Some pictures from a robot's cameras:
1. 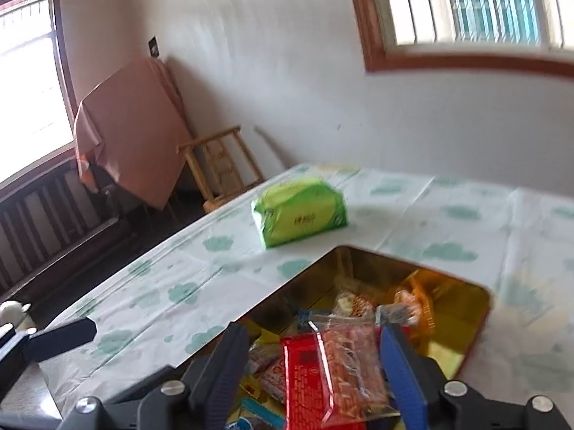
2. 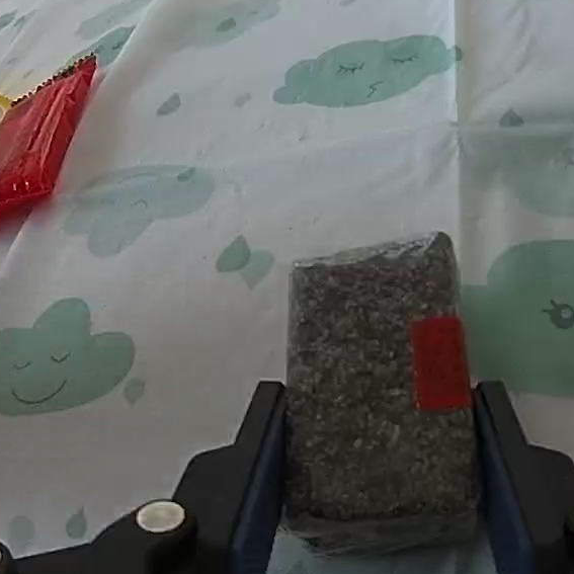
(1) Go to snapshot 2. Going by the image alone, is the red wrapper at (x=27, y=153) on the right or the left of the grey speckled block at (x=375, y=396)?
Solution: left
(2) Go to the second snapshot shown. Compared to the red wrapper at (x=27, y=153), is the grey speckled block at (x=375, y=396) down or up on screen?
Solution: down
